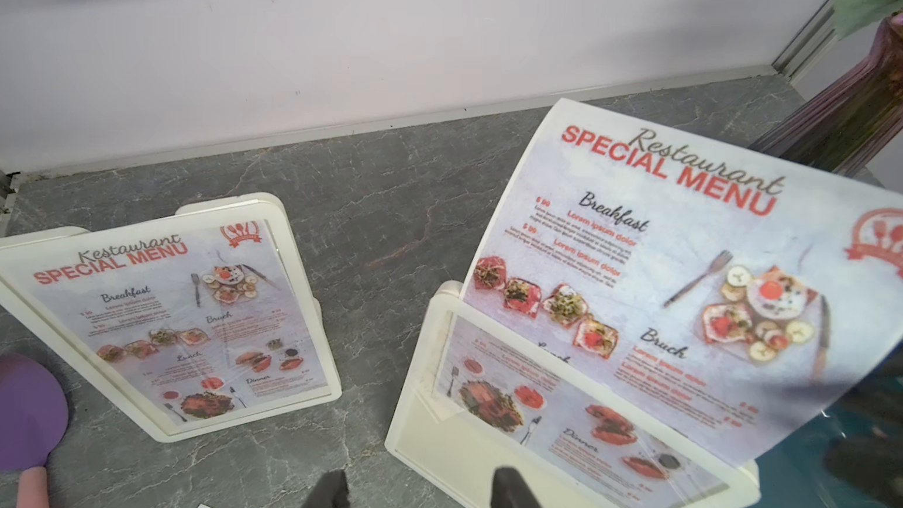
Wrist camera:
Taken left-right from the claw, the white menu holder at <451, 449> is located 3 cm right.
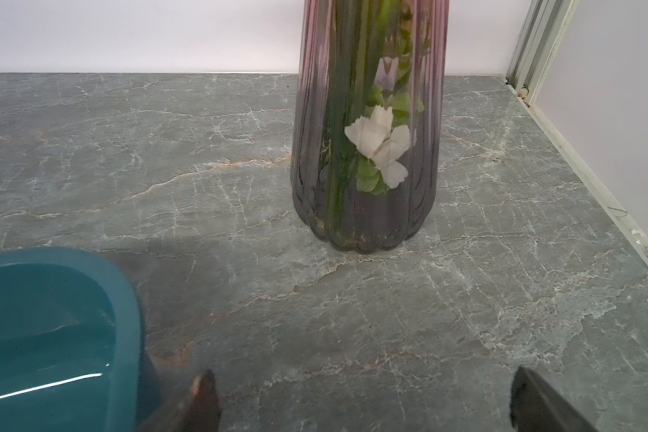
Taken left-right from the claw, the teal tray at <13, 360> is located 15 cm left.
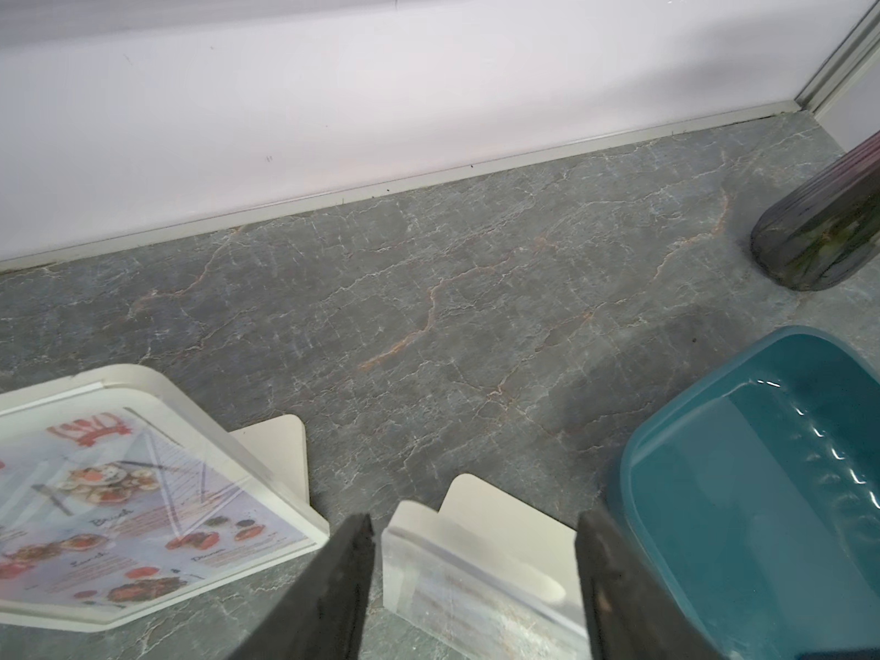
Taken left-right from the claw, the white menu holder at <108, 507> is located 17 cm left.
